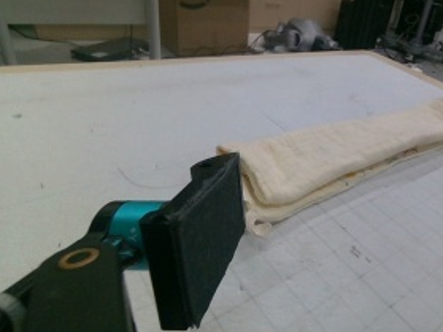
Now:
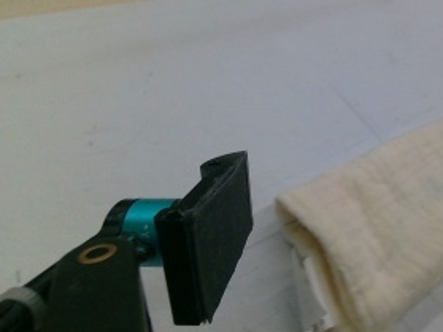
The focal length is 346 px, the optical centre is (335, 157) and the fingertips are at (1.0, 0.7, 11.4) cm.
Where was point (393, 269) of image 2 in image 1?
[291, 184]
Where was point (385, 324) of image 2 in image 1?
[281, 202]
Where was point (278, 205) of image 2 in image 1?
[219, 150]
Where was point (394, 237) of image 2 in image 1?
[293, 170]
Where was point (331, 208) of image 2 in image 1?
[252, 153]
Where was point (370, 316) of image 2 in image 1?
[272, 198]
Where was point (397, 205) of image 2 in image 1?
[296, 157]
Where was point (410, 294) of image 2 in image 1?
[300, 191]
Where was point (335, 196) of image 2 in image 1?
[257, 150]
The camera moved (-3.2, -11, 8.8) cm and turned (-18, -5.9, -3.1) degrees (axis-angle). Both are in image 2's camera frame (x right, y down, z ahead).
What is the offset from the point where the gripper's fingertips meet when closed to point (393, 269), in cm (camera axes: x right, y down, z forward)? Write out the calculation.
Match in image 1: (291, 184)
Lens distortion: small
Without the rotation = (291, 184) rotated by (18, 5.9, 3.1) degrees = (328, 72)
Shift in y = 72 - 269 = -197 px
Pixels from centre = 72 - 157 = -85 px
Depth = (focal length * move down - pixels from centre * move ahead) / shift = (346 * (-11) - (-85) * 8.8) / (-197) = (-3806 - (-748)) / (-197) = -3058 / (-197) = 15.5 cm
Right of the camera = (x - centre x) * depth / focal length = (393 - 335) * 15.5 / 346 = 2.6 cm
Down from the camera = (y - centre y) * depth / focal length = (269 - 157) * 15.5 / 346 = 5.0 cm
Offset = (right, down, depth) - fingertips = (2.6, 5.0, 15.5) - (1.0, 0.7, 11.4) = (1.6, 4.3, 4.1) cm
Between the fingers? no
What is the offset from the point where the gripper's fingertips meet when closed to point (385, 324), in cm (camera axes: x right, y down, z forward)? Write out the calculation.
Match in image 1: (281, 202)
Lens distortion: small
Without the rotation = (281, 202) rotated by (18, 5.9, 3.1) degrees = (318, 90)
Shift in y = 90 - 324 = -234 px
Pixels from centre = 90 - 157 = -67 px
Depth = (focal length * move down - pixels from centre * move ahead) / shift = (346 * (-11) - (-67) * 8.8) / (-234) = (-3806 - (-589.6)) / (-234) = -3216.4 / (-234) = 13.7 cm
Right of the camera = (x - centre x) * depth / focal length = (385 - 335) * 13.7 / 346 = 2.0 cm
Down from the camera = (y - centre y) * depth / focal length = (324 - 157) * 13.7 / 346 = 6.6 cm
Offset = (right, down, depth) - fingertips = (2.0, 6.6, 13.7) - (1.0, 0.7, 11.4) = (1.0, 5.9, 2.3) cm
Between the fingers? no
